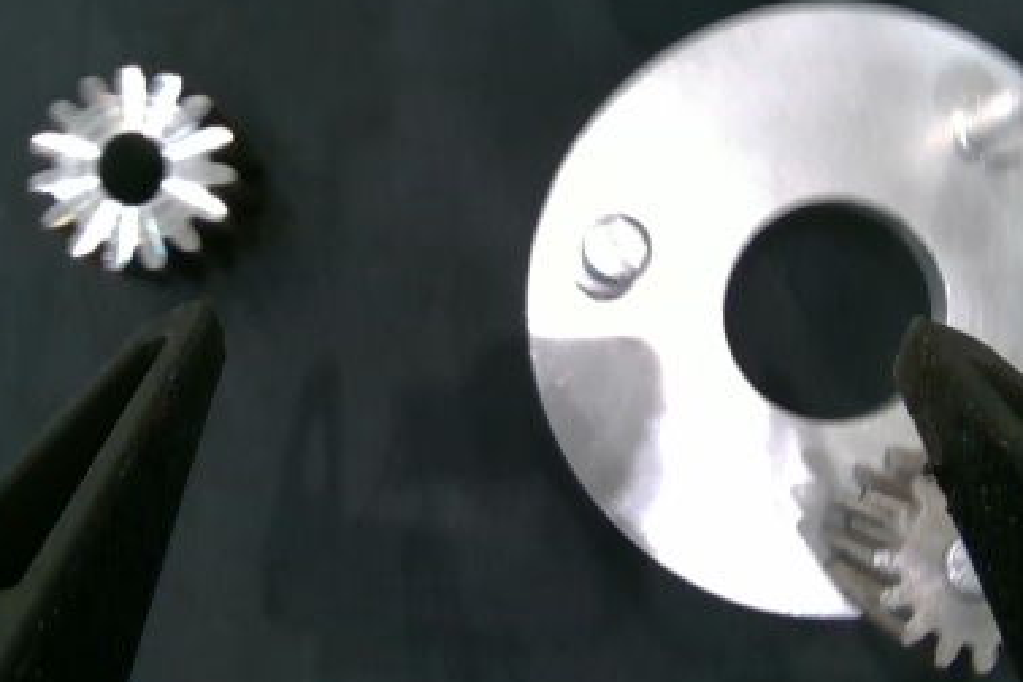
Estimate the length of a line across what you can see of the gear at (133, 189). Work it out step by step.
Real size ≈ 4.0 cm
Opposite edges: (133, 66), (133, 258)
Size in the image = 258 - 66 = 192 px
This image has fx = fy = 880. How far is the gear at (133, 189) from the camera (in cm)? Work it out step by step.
Depth = focal length * real size / size in the image = 880 * 4.0 / 192 = 18.3 cm
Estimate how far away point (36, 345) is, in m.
0.20
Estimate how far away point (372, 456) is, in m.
0.20
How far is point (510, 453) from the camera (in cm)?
20.4
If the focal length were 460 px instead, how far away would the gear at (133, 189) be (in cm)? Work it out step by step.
Depth = focal length * real size / size in the image = 460 * 4.0 / 192 = 9.6 cm
